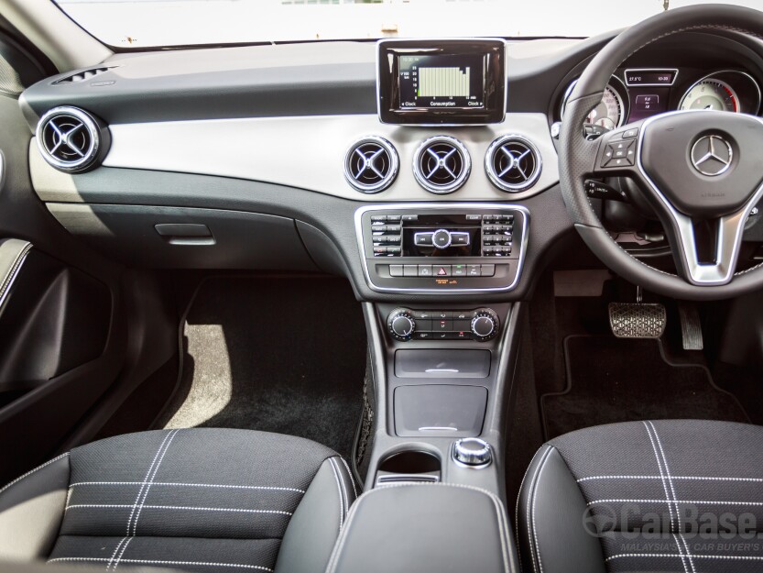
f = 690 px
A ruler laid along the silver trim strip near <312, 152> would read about 0.760 meters.
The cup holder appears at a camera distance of 0.913 meters.
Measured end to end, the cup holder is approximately 0.087 meters.
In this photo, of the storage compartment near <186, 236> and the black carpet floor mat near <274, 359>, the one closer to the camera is the storage compartment.
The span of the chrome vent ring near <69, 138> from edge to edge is 0.102 meters.
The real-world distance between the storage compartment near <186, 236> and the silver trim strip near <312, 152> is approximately 0.277 meters.
